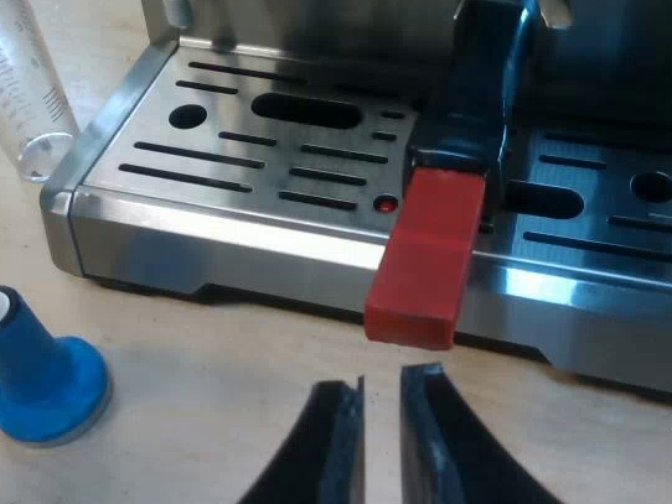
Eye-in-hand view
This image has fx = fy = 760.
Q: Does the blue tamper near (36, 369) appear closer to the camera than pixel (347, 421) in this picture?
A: no
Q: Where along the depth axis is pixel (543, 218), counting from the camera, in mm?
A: 318 millimetres, roughly.
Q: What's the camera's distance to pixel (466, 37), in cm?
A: Depth: 23.0 centimetres.
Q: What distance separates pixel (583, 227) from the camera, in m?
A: Maybe 0.312 metres.
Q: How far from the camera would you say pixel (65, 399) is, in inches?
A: Roughly 13.0 inches from the viewpoint.
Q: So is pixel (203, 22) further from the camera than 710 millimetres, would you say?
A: no
